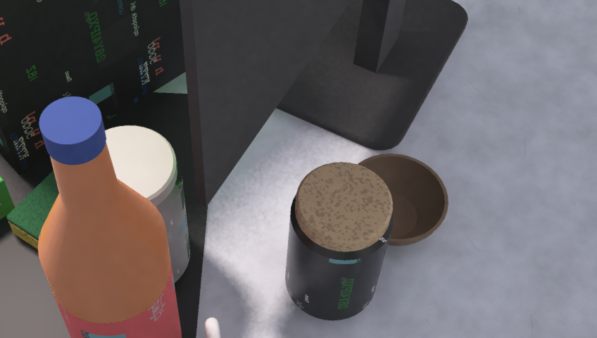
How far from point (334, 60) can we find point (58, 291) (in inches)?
16.82

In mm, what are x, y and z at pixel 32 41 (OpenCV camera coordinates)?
(-207, -100, 658)

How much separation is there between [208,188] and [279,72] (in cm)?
10.8

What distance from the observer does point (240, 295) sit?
2.291 feet

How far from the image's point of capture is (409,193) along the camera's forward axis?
75.7 centimetres

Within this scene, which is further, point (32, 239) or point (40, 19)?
point (32, 239)

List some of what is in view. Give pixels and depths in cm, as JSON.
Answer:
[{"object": "bottle", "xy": [102, 236], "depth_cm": 46.4}, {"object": "jar", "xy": [337, 240], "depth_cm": 58.8}]

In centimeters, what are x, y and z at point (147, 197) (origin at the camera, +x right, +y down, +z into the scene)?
(-10.5, 2.0, 58.5)

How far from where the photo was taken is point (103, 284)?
48.1 centimetres

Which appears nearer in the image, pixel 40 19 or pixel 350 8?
pixel 40 19

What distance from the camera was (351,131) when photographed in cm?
79.1

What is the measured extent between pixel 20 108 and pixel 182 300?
0.207 metres

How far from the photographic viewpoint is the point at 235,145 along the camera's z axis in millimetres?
611

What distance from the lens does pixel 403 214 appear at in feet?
2.453

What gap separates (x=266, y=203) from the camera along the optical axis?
751 mm

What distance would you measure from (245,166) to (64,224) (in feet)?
1.056

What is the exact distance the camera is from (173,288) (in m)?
0.558
